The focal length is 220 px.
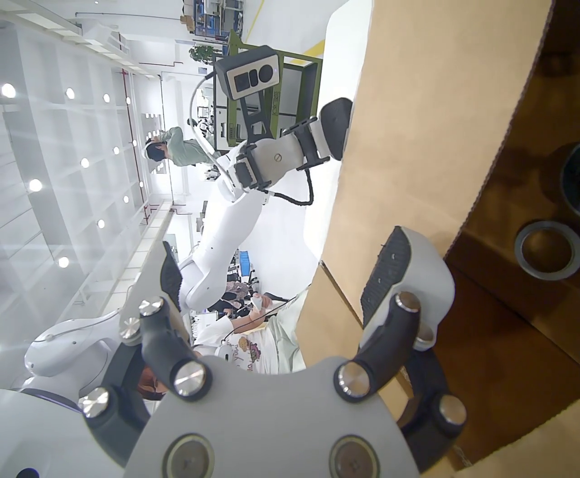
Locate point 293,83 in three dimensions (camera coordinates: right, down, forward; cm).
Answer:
(8.4, -112.6, 162.7)

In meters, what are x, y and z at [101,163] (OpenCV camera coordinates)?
(-4.400, -1.623, 5.058)

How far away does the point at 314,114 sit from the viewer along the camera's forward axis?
1.577 meters

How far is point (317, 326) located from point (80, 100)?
6845mm

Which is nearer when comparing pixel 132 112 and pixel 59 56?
pixel 59 56

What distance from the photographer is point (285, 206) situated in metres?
2.695

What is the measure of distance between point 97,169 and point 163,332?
669.9cm

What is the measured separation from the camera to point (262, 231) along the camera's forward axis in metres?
3.773

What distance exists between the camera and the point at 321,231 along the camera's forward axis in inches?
22.52

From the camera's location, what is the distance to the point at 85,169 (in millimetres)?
4623

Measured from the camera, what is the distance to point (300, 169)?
0.830ft

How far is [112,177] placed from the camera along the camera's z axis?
5.408 m

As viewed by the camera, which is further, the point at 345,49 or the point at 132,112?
the point at 132,112

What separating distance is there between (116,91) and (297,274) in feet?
22.642

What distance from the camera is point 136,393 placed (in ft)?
0.214

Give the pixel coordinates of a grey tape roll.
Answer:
(543, 247)

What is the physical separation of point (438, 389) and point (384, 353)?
0.025 metres

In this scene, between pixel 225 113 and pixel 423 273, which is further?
pixel 225 113
